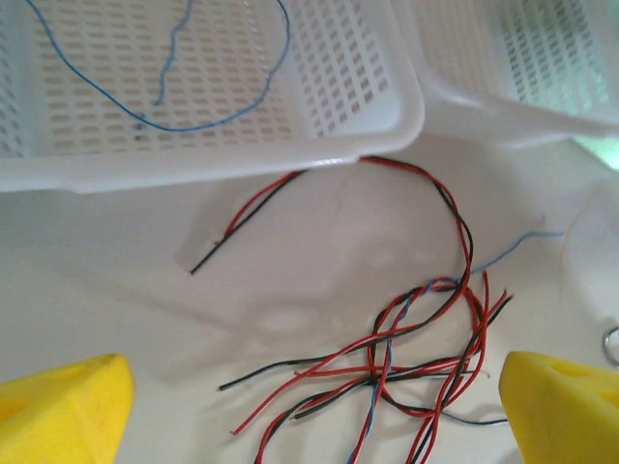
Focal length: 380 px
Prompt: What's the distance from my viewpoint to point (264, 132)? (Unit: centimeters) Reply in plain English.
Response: The camera is separated from point (264, 132) by 30.8 cm.

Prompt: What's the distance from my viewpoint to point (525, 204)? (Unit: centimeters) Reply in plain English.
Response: The camera is separated from point (525, 204) by 41.7 cm.

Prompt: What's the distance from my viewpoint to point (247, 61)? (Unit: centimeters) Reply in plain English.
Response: The camera is separated from point (247, 61) by 31.9 cm.

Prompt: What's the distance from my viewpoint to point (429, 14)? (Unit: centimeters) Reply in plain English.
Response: The camera is separated from point (429, 14) by 43.3 cm.

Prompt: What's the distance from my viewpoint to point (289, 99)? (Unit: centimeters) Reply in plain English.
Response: The camera is separated from point (289, 99) by 32.3 cm.

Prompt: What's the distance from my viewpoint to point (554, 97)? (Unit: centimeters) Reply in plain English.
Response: The camera is separated from point (554, 97) by 40.4 cm.

